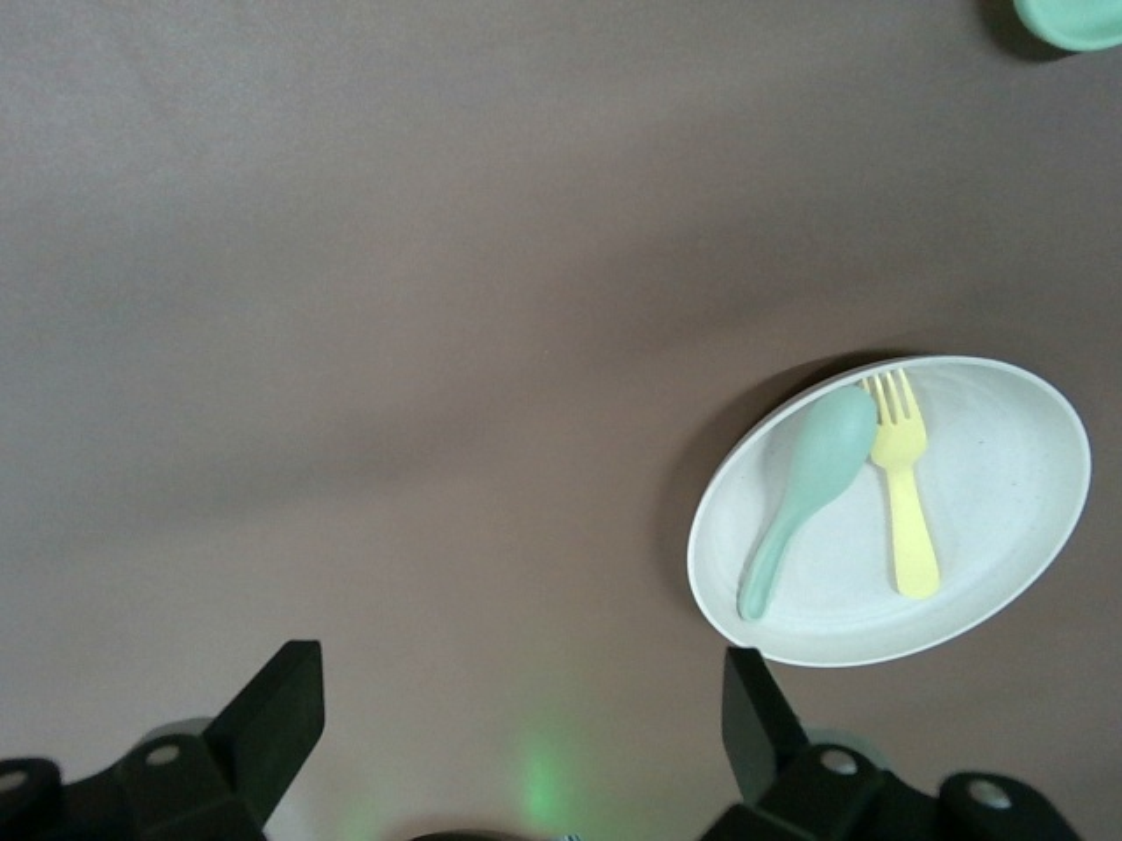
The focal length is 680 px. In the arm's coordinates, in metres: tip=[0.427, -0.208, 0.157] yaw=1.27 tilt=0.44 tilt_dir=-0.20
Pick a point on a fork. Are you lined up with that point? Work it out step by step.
Fork: pixel (901, 433)
Going straight down, the gripper lands at: (523, 379)
Offset right in the image: about 0.175 m
Offset up in the image: about -0.027 m
Image right, in the arm's axes = (cos(yaw), sin(yaw)) = (cos(1.27), sin(1.27)) = (0.296, 0.955)
Image up, in the arm's axes = (-sin(yaw), cos(yaw)) = (-0.955, 0.296)
Move = offset right * image right + offset up * image up = 0.175 * (0.296, 0.955) + (-0.027) * (-0.955, 0.296) = (0.078, 0.159) m
Goal = tip + move = (0.427, -0.208) + (0.078, 0.159) = (0.505, -0.049) m
Distance to move = sqrt(0.078^2 + 0.159^2) = 0.177 m
Lined up (within 0.02 m)? 0.177 >= 0.02, so no
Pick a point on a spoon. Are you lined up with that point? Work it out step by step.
Spoon: pixel (838, 428)
Going straight down, the gripper lands at: (523, 379)
Offset right in the image: about 0.143 m
Offset up in the image: about -0.021 m
Image right, in the arm's axes = (cos(yaw), sin(yaw)) = (cos(1.27), sin(1.27)) = (0.296, 0.955)
Image up, in the arm's axes = (-sin(yaw), cos(yaw)) = (-0.955, 0.296)
Move = offset right * image right + offset up * image up = 0.143 * (0.296, 0.955) + (-0.021) * (-0.955, 0.296) = (0.062, 0.130) m
Goal = tip + move = (0.427, -0.208) + (0.062, 0.130) = (0.489, -0.078) m
Distance to move = sqrt(0.062^2 + 0.130^2) = 0.144 m
Lined up (within 0.02 m)? 0.144 >= 0.02, so no
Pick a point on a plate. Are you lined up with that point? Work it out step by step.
Plate: pixel (1003, 472)
Going straight down, the gripper lands at: (523, 379)
Offset right in the image: about 0.244 m
Offset up in the image: about -0.061 m
Image right, in the arm's axes = (cos(yaw), sin(yaw)) = (cos(1.27), sin(1.27)) = (0.296, 0.955)
Image up, in the arm's axes = (-sin(yaw), cos(yaw)) = (-0.955, 0.296)
Move = offset right * image right + offset up * image up = 0.244 * (0.296, 0.955) + (-0.061) * (-0.955, 0.296) = (0.130, 0.215) m
Goal = tip + move = (0.427, -0.208) + (0.130, 0.215) = (0.557, 0.007) m
Distance to move = sqrt(0.130^2 + 0.215^2) = 0.251 m
Lined up (within 0.02 m)? 0.251 >= 0.02, so no
